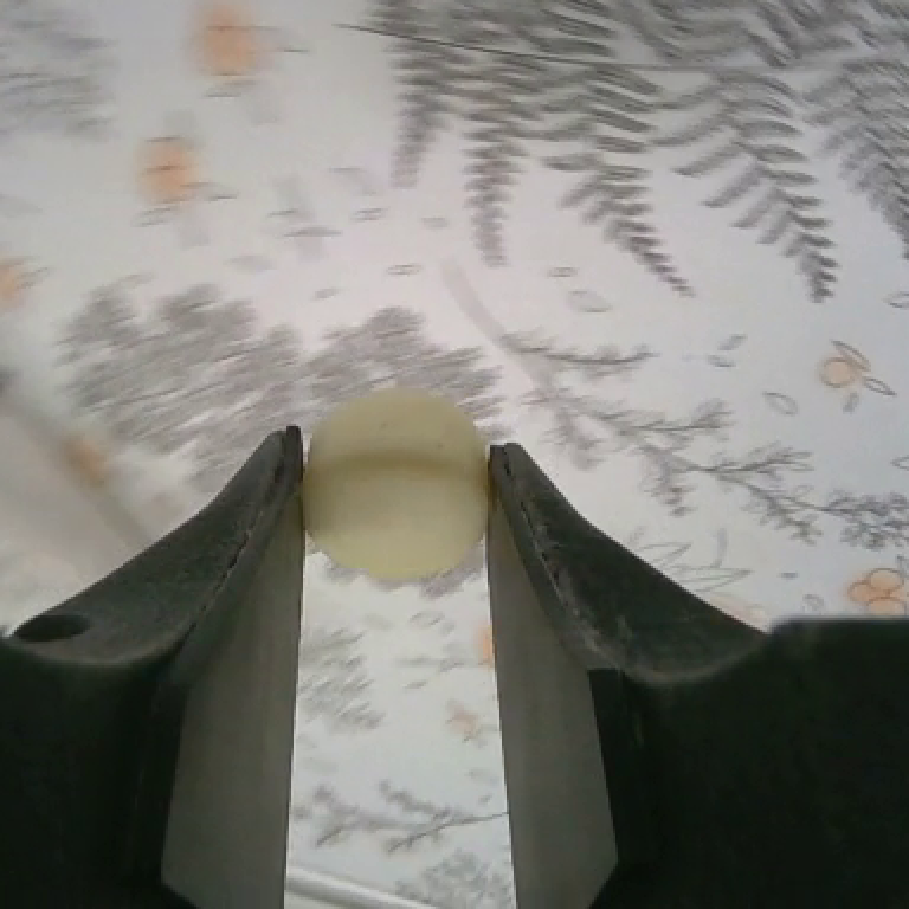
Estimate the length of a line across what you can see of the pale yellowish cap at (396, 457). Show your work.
Real span ≈ 3.0 cm
Endpoints: (396, 389), (396, 583)
Apparent span = 583 − 389 = 194 px
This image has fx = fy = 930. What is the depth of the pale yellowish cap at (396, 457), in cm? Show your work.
Depth = focal length × real span ÷ apparent span = 930 × 3.0 ÷ 194 = 14.4 cm
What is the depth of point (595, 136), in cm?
19.9
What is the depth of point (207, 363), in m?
0.246
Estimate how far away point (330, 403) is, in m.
0.244
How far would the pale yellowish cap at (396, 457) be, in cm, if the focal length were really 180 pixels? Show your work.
Depth = focal length × real span ÷ apparent span = 180 × 3.0 ÷ 194 = 2.8 cm
